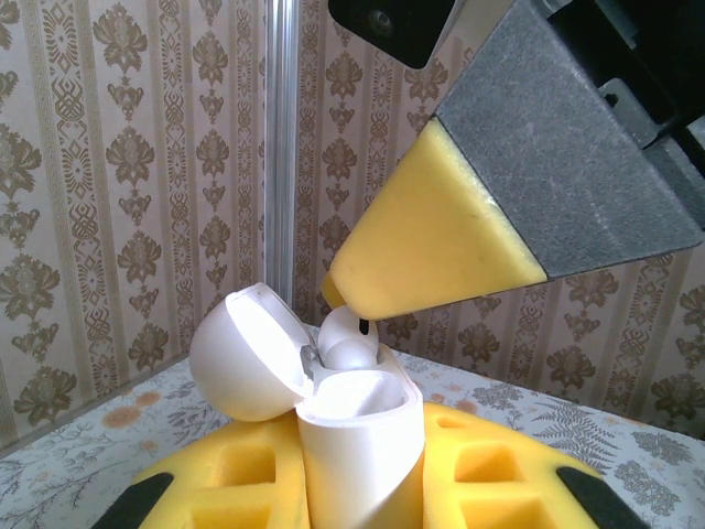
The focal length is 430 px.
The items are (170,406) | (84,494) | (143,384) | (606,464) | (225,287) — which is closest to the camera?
(84,494)

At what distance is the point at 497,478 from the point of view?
0.069m

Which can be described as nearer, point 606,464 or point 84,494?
point 84,494

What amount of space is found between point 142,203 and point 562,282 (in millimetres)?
601

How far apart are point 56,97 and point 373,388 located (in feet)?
1.764

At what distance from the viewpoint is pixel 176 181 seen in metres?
0.615

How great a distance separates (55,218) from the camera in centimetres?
47.8

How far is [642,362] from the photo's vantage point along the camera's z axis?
60.2cm

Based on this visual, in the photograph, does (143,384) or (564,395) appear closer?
(143,384)

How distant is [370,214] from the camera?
82 mm

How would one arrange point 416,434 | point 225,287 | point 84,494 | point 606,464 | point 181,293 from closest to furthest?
point 416,434
point 84,494
point 606,464
point 181,293
point 225,287

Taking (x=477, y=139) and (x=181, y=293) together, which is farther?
(x=181, y=293)

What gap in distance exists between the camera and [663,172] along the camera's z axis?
0.266 ft

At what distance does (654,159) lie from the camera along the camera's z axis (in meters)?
0.082

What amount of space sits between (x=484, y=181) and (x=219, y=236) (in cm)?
68.9

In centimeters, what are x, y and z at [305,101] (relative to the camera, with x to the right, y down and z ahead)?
(-8.9, -28.6, 75.0)

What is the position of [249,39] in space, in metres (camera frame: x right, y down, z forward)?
(-0.172, -0.364, 0.686)

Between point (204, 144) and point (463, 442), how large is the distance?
66.4 centimetres

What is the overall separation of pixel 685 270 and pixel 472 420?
62.7cm

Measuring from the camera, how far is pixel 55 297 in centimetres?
49.4

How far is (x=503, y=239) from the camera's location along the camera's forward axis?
72 mm

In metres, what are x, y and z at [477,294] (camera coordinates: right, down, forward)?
(0.022, 0.005, 0.077)

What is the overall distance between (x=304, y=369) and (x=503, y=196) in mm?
46
